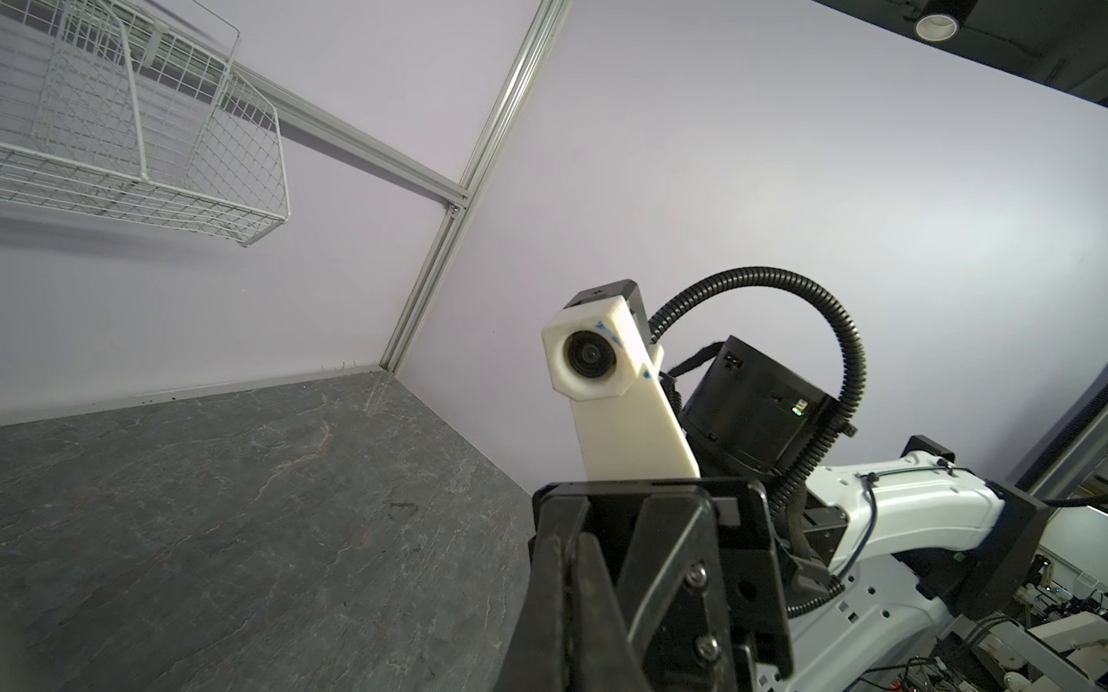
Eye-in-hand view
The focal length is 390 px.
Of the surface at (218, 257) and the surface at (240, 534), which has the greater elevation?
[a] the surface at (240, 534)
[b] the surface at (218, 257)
[b] the surface at (218, 257)

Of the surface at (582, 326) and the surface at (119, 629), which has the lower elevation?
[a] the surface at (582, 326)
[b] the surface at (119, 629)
[b] the surface at (119, 629)

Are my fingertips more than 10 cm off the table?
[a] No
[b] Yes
[b] Yes

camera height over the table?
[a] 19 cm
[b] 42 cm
[b] 42 cm

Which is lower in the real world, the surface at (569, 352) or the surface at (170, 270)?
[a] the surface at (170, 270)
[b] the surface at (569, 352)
[a] the surface at (170, 270)

